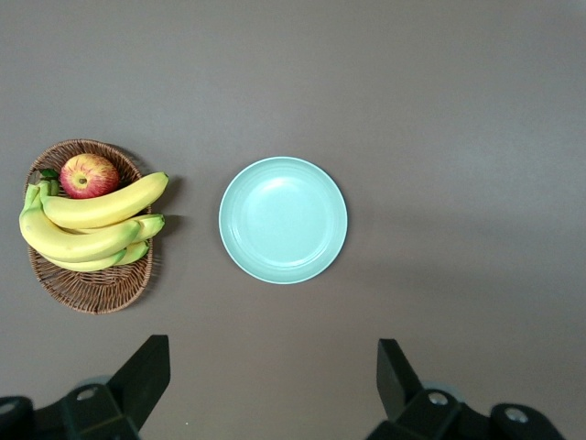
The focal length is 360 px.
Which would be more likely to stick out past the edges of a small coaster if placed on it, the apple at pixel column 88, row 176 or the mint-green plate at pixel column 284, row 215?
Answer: the mint-green plate
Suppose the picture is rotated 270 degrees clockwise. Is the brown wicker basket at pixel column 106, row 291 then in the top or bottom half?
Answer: bottom
